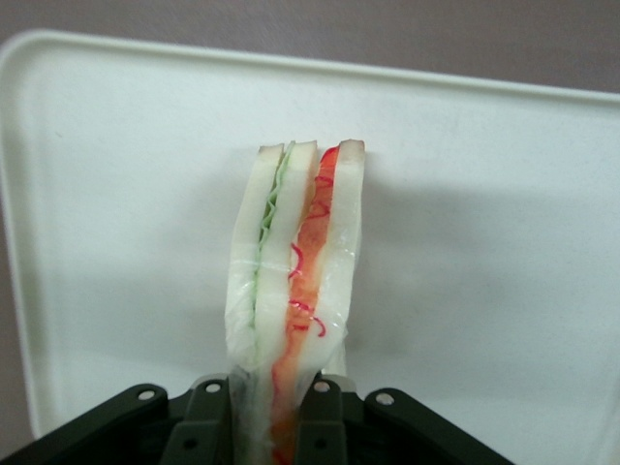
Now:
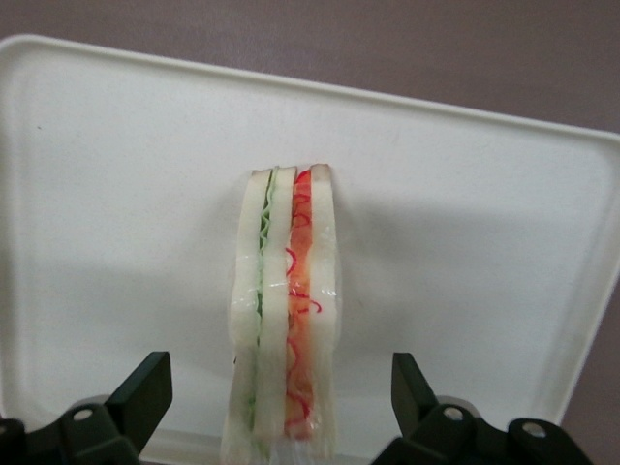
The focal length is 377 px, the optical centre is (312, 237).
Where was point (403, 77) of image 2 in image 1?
[462, 53]
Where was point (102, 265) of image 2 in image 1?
[133, 280]
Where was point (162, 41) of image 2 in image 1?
[187, 29]
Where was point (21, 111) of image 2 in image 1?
[39, 118]
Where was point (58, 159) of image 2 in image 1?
[81, 167]
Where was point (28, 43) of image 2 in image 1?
[42, 41]
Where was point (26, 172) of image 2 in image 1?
[48, 184]
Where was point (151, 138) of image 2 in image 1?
[180, 138]
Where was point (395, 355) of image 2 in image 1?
on the gripper
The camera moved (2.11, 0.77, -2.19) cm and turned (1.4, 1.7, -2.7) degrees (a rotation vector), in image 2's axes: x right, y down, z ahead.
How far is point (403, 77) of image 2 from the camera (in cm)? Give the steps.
In image 1: (462, 53)
Lens distortion: small
With the camera's turn undone = (462, 53) rotated by (-1.4, -1.7, 2.7) degrees = (456, 73)
Disparity in x = 456 - 403 = 53 px
Pixels from centre = 456 - 312 = 144 px
Depth = (focal length * move right - pixels from centre * move ahead) / disparity = (377 * 2.11 - 144 * (-2.19)) / 53 = (795.47 - (-315.36)) / 53 = 1110.83 / 53 = 21.0 cm
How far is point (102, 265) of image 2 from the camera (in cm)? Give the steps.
In image 1: (133, 280)
Lens distortion: small
With the camera's turn undone = (133, 280) rotated by (-1.4, -1.7, 2.7) degrees = (116, 281)
Disparity in y = 281 - 265 = 16 px
Pixels from centre = 281 - 237 = 44 px
Depth = (focal length * move down - pixels from centre * move ahead) / disparity = (377 * 0.77 - 44 * (-2.19)) / 16 = (290.29 - (-96.36)) / 16 = 386.65 / 16 = 24.2 cm
